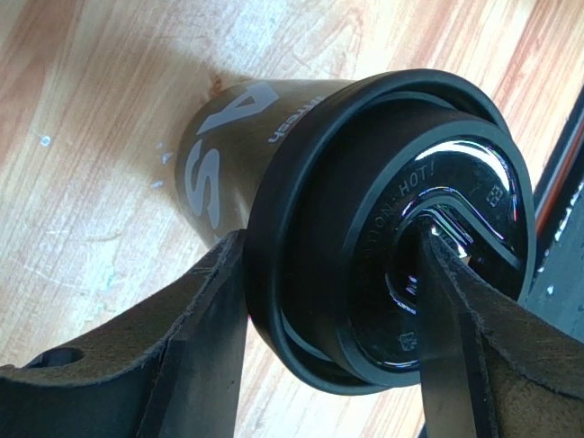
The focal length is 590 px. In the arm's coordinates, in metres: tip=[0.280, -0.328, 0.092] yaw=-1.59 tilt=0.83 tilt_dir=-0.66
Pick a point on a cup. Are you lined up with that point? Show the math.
Cup: at (225, 151)
Where the gripper would land if lowered vertically: (331, 251)
Error right in the image ≈ -0.013 m
Error up in the image ≈ 0.021 m
Image right, in the arm's axes = (cos(yaw), sin(yaw)) = (cos(-1.59), sin(-1.59)) = (-0.019, -1.000)
Image up, in the arm's axes = (-sin(yaw), cos(yaw)) = (1.000, -0.019)
Move = error right × image right + error up × image up = -0.013 × (-0.019, -1.000) + 0.021 × (1.000, -0.019) = (0.021, 0.013) m
Goal = tip + move = (0.280, -0.328) + (0.021, 0.013) = (0.301, -0.315) m
Distance to move = √(0.021² + 0.013²) = 0.025 m
Lined up (within 0.02 m)? 0.025 ≥ 0.02, so no
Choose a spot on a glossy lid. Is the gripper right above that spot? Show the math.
Glossy lid: at (453, 185)
Where the gripper would land if lowered vertically: (331, 251)
Error right in the image ≈ 0.021 m
Error up in the image ≈ 0.019 m
Image right, in the arm's axes = (cos(yaw), sin(yaw)) = (cos(-1.59), sin(-1.59)) = (-0.019, -1.000)
Image up, in the arm's axes = (-sin(yaw), cos(yaw)) = (1.000, -0.019)
Move = error right × image right + error up × image up = 0.021 × (-0.019, -1.000) + 0.019 × (1.000, -0.019) = (0.019, -0.021) m
Goal = tip + move = (0.280, -0.328) + (0.019, -0.021) = (0.299, -0.349) m
Distance to move = √(0.019² + (-0.021)²) = 0.028 m
Lined up (within 0.02 m)? 0.028 ≥ 0.02, so no
